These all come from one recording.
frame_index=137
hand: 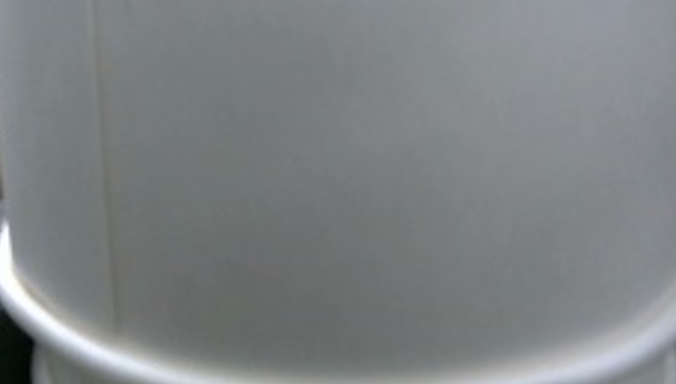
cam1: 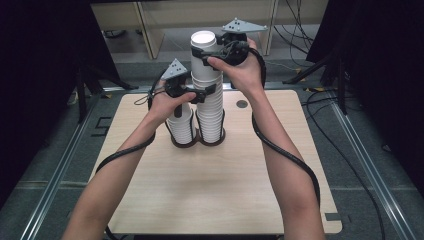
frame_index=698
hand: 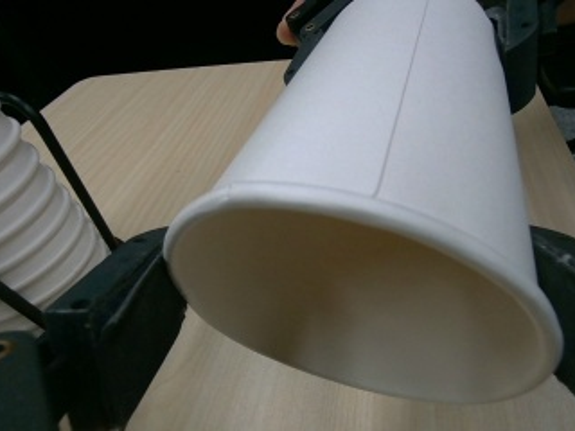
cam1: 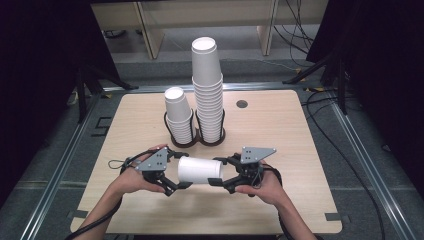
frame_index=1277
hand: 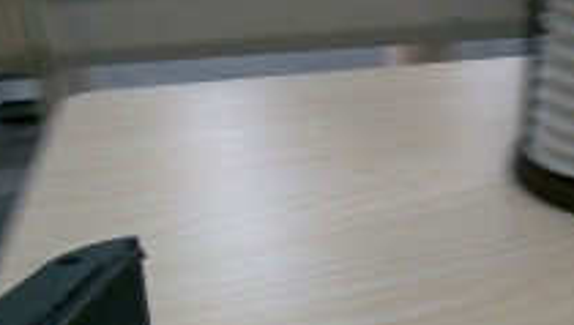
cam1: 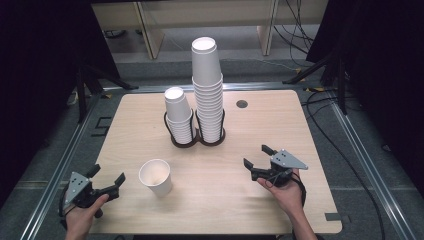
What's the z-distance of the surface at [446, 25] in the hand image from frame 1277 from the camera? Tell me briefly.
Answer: Approximately 1855 mm.
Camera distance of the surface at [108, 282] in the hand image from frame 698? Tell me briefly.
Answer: Maybe 69 mm.
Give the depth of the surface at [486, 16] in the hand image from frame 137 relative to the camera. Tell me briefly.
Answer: Roughly 42 mm from the viewpoint.
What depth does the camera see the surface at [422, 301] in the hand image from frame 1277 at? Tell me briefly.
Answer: Somewhere near 242 mm.
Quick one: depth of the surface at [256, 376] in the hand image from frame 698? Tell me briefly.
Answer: 206 mm from the camera.
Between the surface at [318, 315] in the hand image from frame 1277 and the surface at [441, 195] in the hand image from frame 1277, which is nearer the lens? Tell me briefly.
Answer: The surface at [318, 315] in the hand image from frame 1277, it seems.
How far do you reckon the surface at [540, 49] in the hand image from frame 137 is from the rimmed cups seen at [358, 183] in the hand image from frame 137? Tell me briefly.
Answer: It comes to 14 mm.
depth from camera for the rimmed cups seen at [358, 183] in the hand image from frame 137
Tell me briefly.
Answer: Somewhere near 43 mm.
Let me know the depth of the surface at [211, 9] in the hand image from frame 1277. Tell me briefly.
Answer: It's 1711 mm away.
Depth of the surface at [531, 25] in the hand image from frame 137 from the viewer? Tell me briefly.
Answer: It's roughly 43 mm from the lens.
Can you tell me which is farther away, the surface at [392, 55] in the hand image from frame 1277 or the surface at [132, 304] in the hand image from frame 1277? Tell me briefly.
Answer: My answer is the surface at [392, 55] in the hand image from frame 1277.
